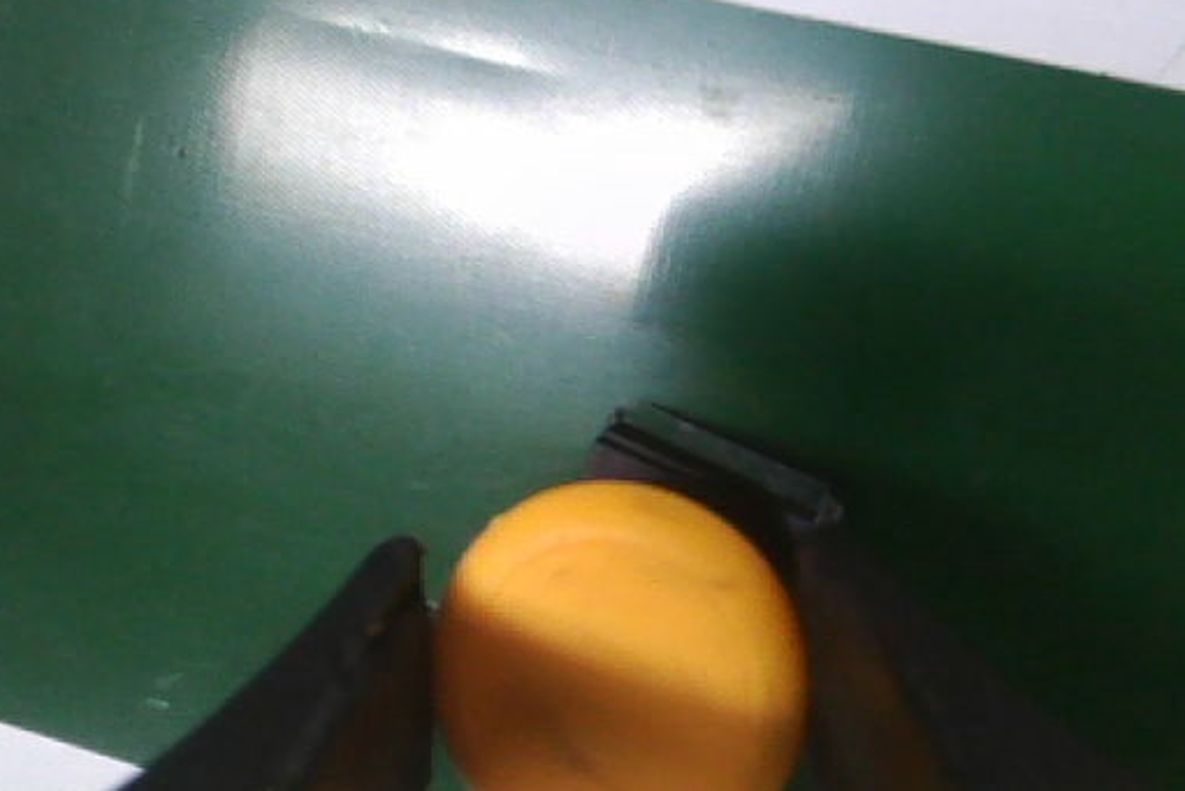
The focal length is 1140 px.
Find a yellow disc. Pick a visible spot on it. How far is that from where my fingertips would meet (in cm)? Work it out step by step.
Where the fingertips would meet: pixel (636, 625), depth ≈ 11.7 cm
Yellow disc: pixel (622, 662), depth ≈ 10.3 cm
Forward = object depth - fingertip depth = 10.3 - 11.7 = -1.4 cm
Right of the fingertips ≈ -0.2 cm
Down from the fingertips ≈ 0.0 cm
Straight-line distance = √(forward² + right² + down²) = √((-1.4)² + (-0.2)² + 0.0²) = 1.4 cm
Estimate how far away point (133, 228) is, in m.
0.199
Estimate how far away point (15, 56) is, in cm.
20.2
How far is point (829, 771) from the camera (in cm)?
10.1
